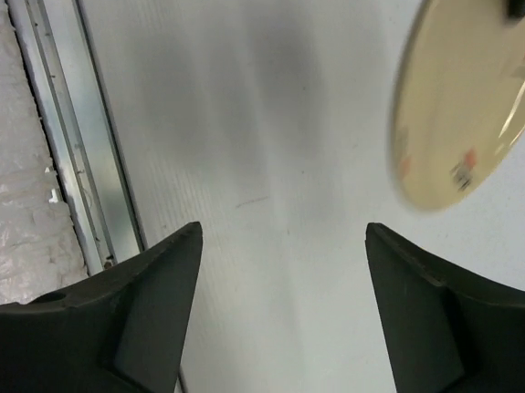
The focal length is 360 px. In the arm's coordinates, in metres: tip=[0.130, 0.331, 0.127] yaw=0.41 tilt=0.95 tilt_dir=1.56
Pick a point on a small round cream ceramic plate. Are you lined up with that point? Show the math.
Small round cream ceramic plate: pixel (478, 65)
Going straight down, the gripper lands at: (188, 207)
Offset right in the picture ≈ 0.116 m
Offset up in the picture ≈ 0.084 m
Picture right, in the arm's axes = (cos(yaw), sin(yaw)) = (cos(0.41), sin(0.41)) = (0.917, 0.399)
Picture up, in the arm's axes = (-sin(yaw), cos(yaw)) = (-0.399, 0.917)
Move = offset right × picture right + offset up × picture up = 0.116 × (0.917, 0.399) + 0.084 × (-0.399, 0.917) = (0.073, 0.123) m
New position = tip + move = (0.130, 0.331) + (0.073, 0.123) = (0.203, 0.454) m
Distance to move = √(0.073² + 0.123²) = 0.143 m
Lined up (within 0.02 m)? 0.143 ≥ 0.02, so no
